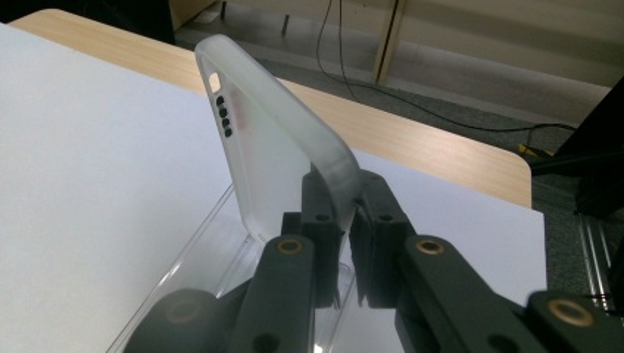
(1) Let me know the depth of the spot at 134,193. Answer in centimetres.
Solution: 29.5
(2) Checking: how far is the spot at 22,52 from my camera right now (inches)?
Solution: 16.7
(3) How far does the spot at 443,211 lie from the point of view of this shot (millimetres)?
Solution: 301
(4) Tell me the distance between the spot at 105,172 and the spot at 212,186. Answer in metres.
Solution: 0.107
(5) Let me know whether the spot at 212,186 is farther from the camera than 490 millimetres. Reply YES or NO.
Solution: NO.
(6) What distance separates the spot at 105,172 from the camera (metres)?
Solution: 0.308
